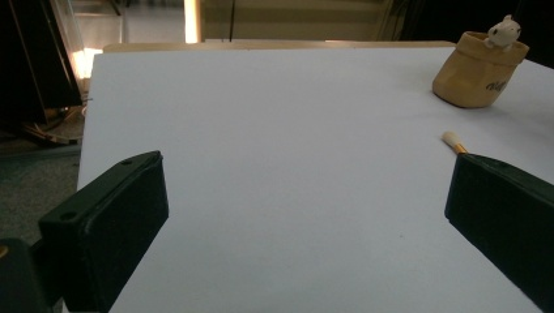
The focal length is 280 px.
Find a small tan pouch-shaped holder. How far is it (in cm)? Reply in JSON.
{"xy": [472, 78], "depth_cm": 33.7}
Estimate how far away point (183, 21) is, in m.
2.867
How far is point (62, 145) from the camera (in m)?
1.177
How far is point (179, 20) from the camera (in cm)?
288.0
